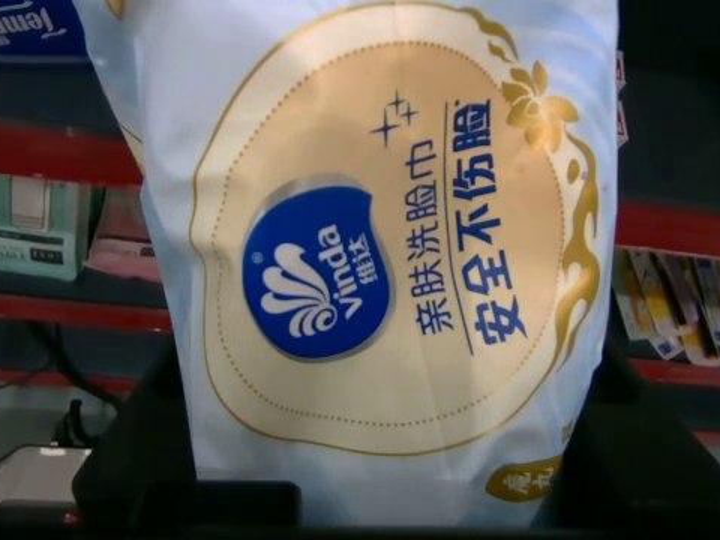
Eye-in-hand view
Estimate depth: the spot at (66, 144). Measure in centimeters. 32.8 centimeters.
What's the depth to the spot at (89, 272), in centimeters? 70.2 centimeters.
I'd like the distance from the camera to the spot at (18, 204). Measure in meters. 0.655 meters.
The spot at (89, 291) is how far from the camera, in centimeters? 69.8 centimeters.
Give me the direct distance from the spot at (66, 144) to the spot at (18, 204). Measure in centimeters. 42.6 centimeters.
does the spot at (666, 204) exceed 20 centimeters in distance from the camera Yes.
